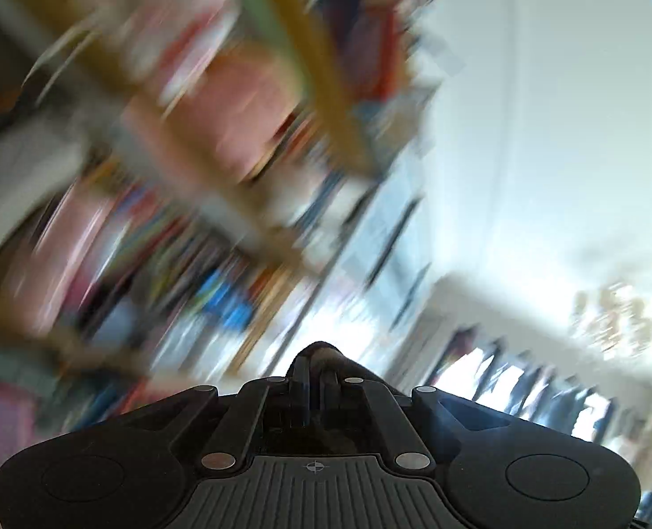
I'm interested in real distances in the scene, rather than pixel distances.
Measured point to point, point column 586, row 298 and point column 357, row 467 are 2.94 m apart.
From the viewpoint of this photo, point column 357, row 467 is 0.06 m away.
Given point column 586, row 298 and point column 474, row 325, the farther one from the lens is point column 474, row 325.
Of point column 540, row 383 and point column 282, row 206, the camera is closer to point column 282, row 206.
